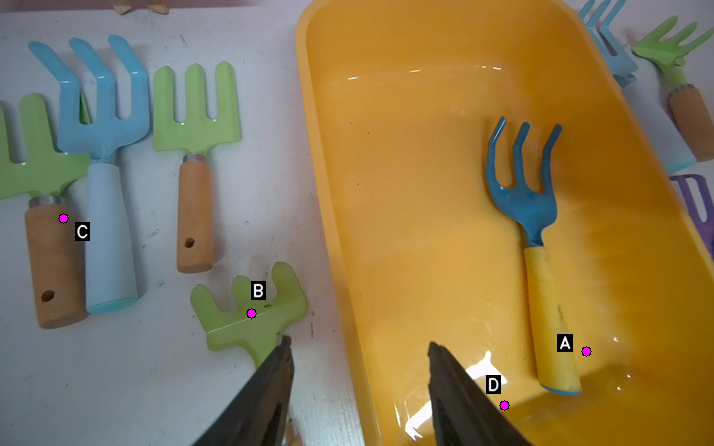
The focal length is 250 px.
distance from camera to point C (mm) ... 177
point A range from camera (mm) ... 211
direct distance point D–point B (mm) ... 205
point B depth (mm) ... 185
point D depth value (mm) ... 193
